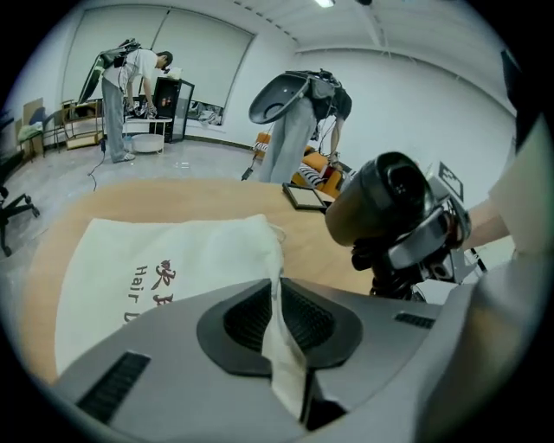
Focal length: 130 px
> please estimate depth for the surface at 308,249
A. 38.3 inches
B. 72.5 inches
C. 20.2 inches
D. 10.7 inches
D
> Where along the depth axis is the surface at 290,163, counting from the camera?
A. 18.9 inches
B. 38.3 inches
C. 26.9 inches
B
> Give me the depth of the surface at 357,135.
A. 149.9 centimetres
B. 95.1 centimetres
A
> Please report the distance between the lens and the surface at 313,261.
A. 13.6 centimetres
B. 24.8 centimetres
B
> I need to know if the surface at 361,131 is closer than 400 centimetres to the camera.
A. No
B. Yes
B
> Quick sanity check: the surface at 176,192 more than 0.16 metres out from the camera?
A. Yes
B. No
A
